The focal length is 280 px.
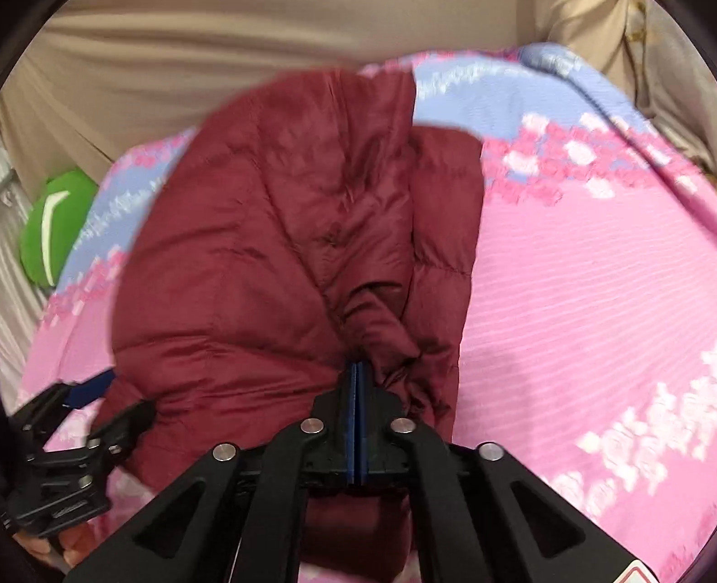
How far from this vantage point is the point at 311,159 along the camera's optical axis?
0.150 m

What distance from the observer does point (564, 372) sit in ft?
0.403

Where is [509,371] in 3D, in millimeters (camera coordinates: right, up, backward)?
(82, -43, -134)

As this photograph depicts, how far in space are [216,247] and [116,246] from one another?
0.439 m

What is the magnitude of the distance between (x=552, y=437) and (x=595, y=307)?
90 millimetres

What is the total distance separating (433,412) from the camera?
11.3 cm

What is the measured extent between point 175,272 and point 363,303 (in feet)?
0.340

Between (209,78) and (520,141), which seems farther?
(209,78)

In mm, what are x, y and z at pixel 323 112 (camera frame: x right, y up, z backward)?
(-23, 116, -156)

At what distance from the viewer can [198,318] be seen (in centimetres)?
12.0

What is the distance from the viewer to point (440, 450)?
63mm

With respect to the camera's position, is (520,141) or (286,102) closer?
(286,102)

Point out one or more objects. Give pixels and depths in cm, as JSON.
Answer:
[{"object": "sheet", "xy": [586, 313], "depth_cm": 13.6}]

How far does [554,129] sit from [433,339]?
30.9 centimetres

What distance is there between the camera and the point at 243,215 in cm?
14.1

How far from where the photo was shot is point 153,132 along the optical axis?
44.6cm

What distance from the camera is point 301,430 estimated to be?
0.071 meters

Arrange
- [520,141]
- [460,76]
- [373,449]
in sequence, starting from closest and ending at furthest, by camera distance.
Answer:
[373,449]
[520,141]
[460,76]
